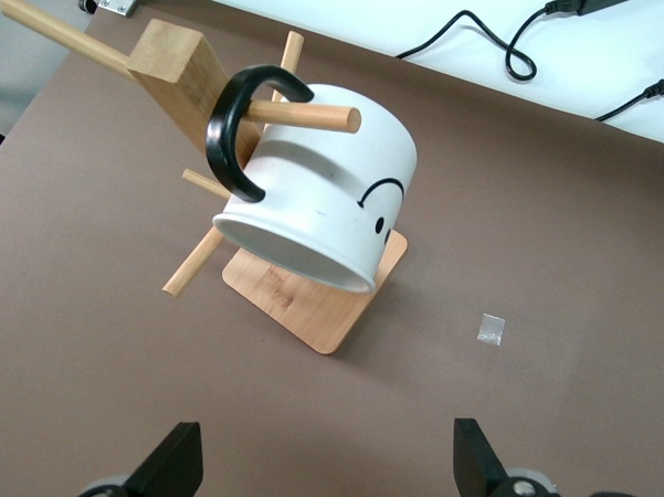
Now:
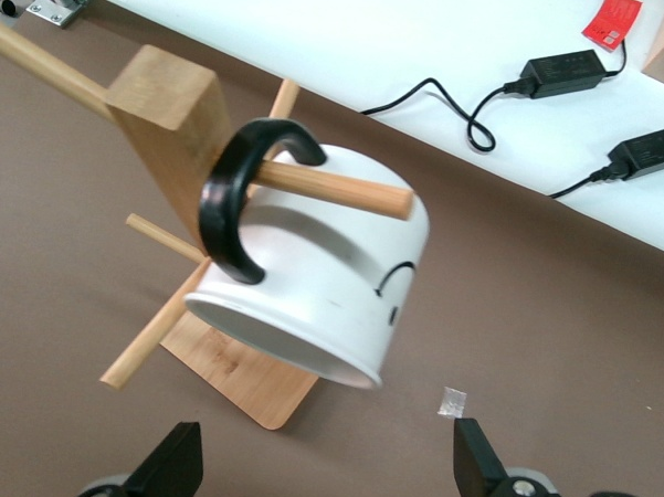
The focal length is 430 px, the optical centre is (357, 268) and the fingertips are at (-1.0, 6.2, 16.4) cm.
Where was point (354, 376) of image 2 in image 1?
[358, 282]
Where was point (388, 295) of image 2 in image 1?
[372, 207]
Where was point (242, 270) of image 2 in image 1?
[245, 190]
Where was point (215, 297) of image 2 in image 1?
[233, 215]
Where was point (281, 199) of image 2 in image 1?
[278, 133]
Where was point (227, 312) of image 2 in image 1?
[242, 226]
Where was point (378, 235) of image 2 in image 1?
[358, 156]
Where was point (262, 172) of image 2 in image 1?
[249, 110]
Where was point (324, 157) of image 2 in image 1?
[311, 94]
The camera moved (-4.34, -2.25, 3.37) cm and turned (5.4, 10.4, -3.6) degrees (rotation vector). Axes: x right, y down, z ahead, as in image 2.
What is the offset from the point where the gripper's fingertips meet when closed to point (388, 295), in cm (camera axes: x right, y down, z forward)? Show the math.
In image 1: (372, 207)
Lens distortion: small
Corrected for the turn = (372, 207) rotated by (-5.4, -10.4, 3.6) degrees = (296, 246)
Parallax in x = 296 − 388 = -92 px
Pixels from centre = 296 − 357 = -61 px
Depth = (focal length × move right − pixels from centre × move ahead) ÷ parallax = (430 × (-4.34) − (-61) × 3.37) ÷ (-92) = (-1866.2 − (-205.57)) ÷ (-92) = -1660.63 ÷ (-92) = 18.1 cm
Right of the camera = (x − centre x) × depth ÷ focal length = (388 − 357) × 18.1 ÷ 430 = 1.3 cm
Down from the camera = (y − centre y) × depth ÷ focal length = (295 − 268) × 18.1 ÷ 430 = 1.1 cm
Offset = (right, down, depth) − fingertips = (1.3, 1.1, 18.1) − (-1.0, 6.2, 16.4) = (2.3, -5.1, 1.7) cm
Would the fingertips close on that exact spot? no
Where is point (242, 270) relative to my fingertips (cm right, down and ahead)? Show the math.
In image 1: (245, 190)
Lens distortion: small
Corrected for the turn = (245, 190) rotated by (-5.4, -10.4, 3.6) degrees = (163, 218)
Parallax in x = 163 − 242 = -79 px
Pixels from centre = 163 − 357 = -194 px
Depth = (focal length × move right − pixels from centre × move ahead) ÷ parallax = (430 × (-4.34) − (-194) × 3.37) ÷ (-79) = (-1866.2 − (-653.78)) ÷ (-79) = -1212.42 ÷ (-79) = 15.3 cm
Right of the camera = (x − centre x) × depth ÷ focal length = (242 − 357) × 15.3 ÷ 430 = -4.1 cm
Down from the camera = (y − centre y) × depth ÷ focal length = (270 − 268) × 15.3 ÷ 430 = 0.1 cm
Offset = (right, down, depth) − fingertips = (-4.1, 0.1, 15.3) − (-1.0, 6.2, 16.4) = (-3.1, -6.1, -1.1) cm
Would the fingertips close on that exact spot? no
